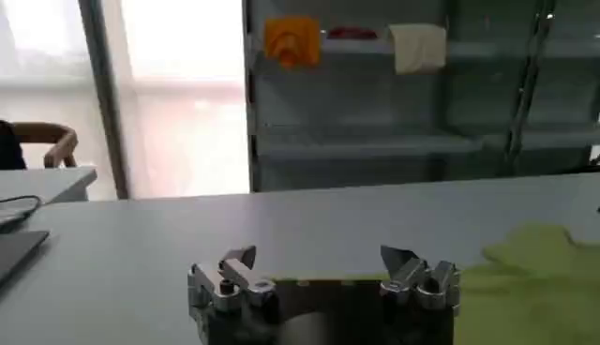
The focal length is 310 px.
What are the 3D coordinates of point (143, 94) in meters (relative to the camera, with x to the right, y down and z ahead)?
(-0.774, -0.404, 1.515)

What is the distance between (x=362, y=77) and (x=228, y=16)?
68.6 centimetres

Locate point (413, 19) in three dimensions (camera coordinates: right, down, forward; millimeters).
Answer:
(522, -726, 1421)

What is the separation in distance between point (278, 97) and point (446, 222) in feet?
3.528

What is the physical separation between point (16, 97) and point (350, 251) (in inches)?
72.11

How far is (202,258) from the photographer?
1.202ft

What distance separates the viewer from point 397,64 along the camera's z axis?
1069 millimetres

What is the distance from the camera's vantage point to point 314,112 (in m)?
1.441

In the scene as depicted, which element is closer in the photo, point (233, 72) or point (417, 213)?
point (417, 213)

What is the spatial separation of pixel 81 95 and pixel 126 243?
1.469 m

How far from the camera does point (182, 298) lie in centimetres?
30.2

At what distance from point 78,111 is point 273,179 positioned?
102.5 cm

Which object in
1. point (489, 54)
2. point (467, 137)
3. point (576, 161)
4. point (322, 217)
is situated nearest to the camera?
point (322, 217)

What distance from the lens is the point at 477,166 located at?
1.356m

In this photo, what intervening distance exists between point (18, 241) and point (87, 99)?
55.51 inches

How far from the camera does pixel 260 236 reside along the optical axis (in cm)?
41.6

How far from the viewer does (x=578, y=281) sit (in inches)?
12.98

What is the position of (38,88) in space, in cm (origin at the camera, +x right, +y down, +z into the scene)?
(-124.7, -41.7, 145.9)

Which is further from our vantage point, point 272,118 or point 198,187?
point 198,187

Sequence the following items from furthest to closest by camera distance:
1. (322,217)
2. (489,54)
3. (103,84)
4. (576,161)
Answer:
(576,161), (103,84), (489,54), (322,217)

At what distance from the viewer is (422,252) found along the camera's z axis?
1.250ft

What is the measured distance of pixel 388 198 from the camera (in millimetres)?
540

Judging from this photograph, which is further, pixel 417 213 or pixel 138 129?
pixel 138 129
